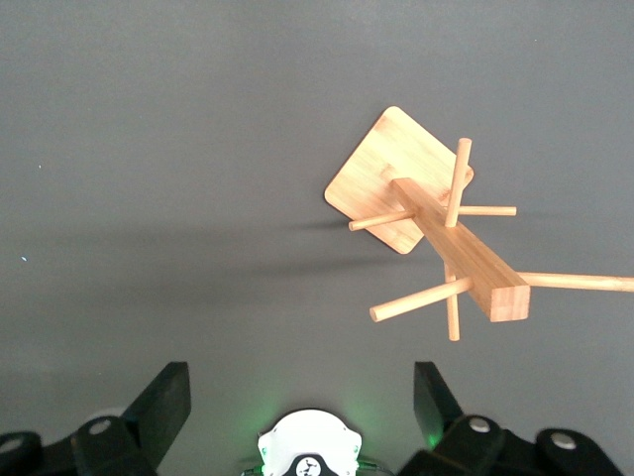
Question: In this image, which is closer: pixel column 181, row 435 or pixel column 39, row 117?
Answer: The nearer one is pixel column 39, row 117.

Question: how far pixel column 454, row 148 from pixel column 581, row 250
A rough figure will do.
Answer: It comes to 11 in.

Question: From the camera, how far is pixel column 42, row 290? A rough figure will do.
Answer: Its depth is about 24 in.

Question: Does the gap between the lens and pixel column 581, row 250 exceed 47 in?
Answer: no

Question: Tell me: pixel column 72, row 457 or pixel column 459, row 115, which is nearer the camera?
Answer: It looks like pixel column 72, row 457 is nearer.

